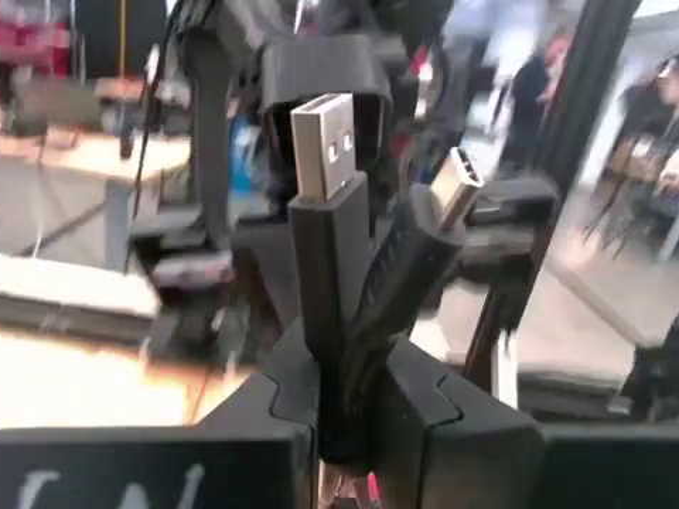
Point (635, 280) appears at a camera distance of 131.3 in.
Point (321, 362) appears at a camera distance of 3.2 in.
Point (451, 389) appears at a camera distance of 2.8 in.
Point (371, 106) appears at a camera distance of 6.9 in.
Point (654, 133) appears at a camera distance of 137.1 in.
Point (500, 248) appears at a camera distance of 8.8 in.
